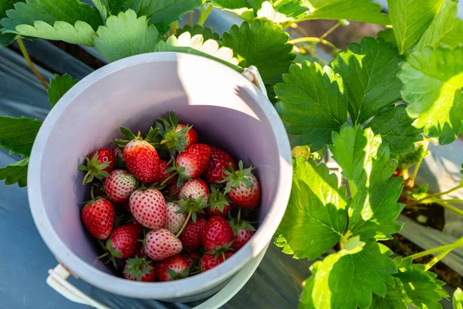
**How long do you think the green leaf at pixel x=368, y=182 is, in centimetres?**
9.9 centimetres

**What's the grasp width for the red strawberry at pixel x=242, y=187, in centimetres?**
2.8 centimetres

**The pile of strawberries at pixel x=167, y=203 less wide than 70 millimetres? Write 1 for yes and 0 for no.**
0

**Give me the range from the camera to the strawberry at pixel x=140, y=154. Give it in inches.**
22.8 inches

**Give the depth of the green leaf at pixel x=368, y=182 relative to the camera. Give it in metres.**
0.583 metres

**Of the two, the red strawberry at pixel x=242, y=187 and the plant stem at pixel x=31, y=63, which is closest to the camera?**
the red strawberry

